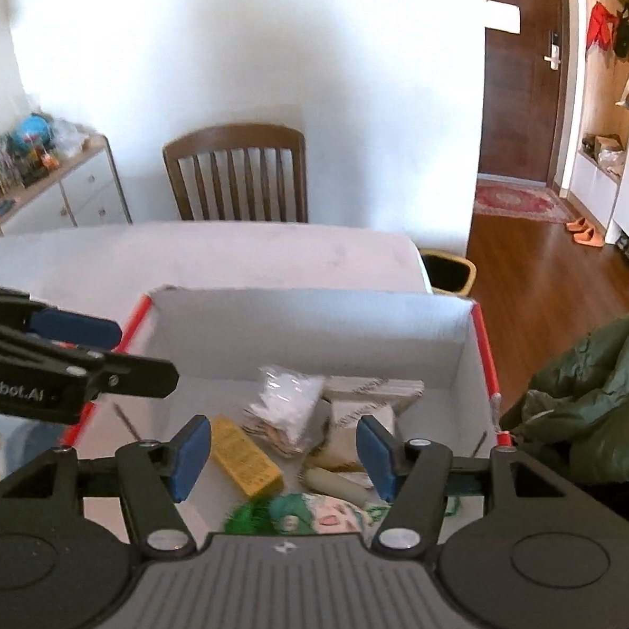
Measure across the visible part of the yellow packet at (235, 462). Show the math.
Real span ≈ 3.4 cm
Edge pixels: (224, 474), (255, 444)
Apparent span = √((255 − 224)² + (474 − 444)²) = 43 px
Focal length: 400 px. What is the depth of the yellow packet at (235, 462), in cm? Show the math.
Depth = focal length × real span / apparent span = 400 × 3.4 / 43 = 31.6 cm
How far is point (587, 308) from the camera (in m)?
1.469
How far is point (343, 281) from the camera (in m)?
0.498
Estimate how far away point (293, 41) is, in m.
0.939
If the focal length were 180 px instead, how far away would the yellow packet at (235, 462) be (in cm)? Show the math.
Depth = focal length × real span / apparent span = 180 × 3.4 / 43 = 14.2 cm
